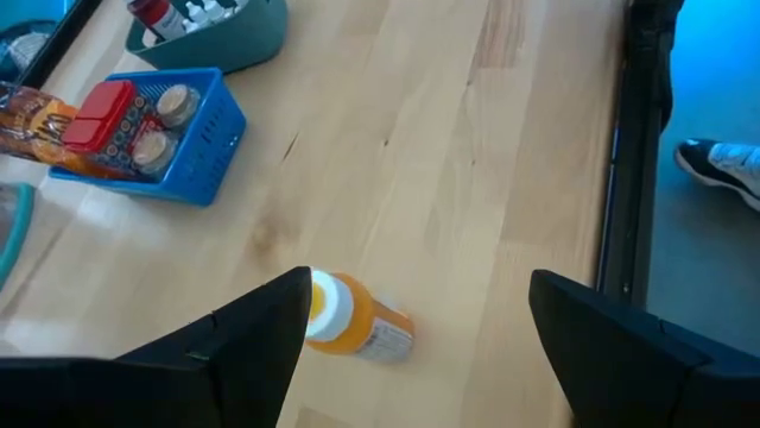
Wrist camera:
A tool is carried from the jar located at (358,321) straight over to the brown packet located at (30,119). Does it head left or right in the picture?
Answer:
left
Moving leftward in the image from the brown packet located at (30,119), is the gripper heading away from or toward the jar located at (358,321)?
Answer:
away from
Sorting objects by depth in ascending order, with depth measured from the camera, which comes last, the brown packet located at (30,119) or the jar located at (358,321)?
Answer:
the brown packet
